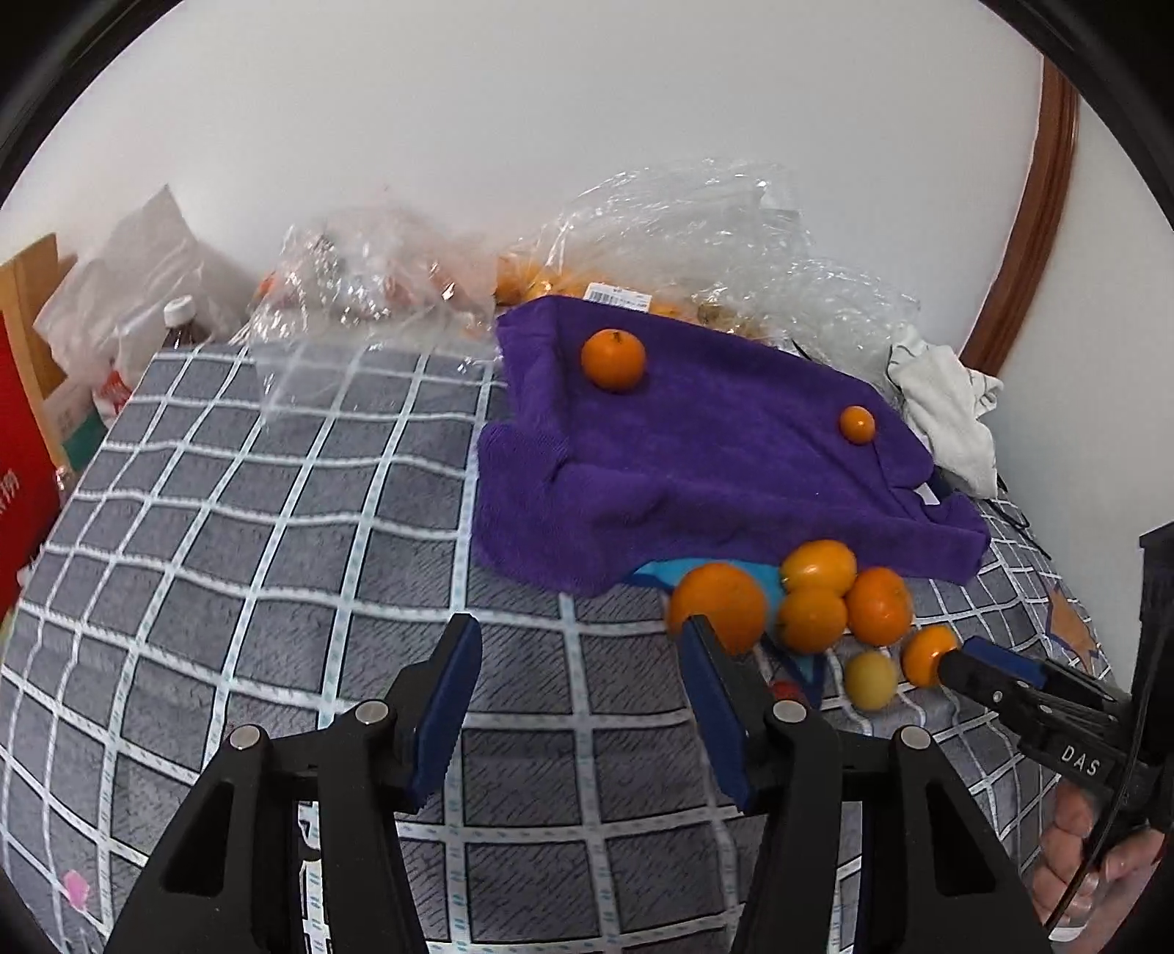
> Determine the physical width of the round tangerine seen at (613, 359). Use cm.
Approximately 4.2 cm
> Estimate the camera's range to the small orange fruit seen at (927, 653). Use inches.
Approximately 6.7 in
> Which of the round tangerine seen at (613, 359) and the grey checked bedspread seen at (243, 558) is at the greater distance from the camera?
The round tangerine
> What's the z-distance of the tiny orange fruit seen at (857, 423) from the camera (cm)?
Approximately 32.5 cm
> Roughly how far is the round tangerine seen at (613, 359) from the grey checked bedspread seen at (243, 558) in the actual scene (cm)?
Approximately 23.3 cm
